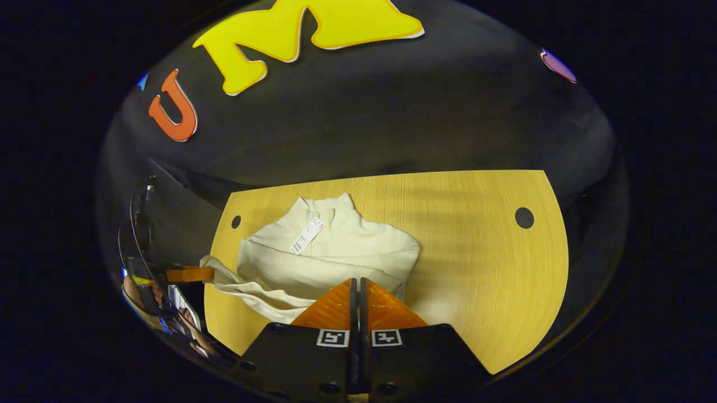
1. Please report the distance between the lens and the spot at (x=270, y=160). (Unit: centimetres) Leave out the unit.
37.7
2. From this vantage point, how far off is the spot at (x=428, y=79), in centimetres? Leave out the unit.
15.8
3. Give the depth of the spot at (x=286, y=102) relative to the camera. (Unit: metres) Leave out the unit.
0.210
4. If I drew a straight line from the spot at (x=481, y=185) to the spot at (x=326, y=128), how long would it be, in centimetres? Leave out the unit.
37.7
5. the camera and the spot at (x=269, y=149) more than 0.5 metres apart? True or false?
False.
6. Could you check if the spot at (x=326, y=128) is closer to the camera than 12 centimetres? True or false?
False.
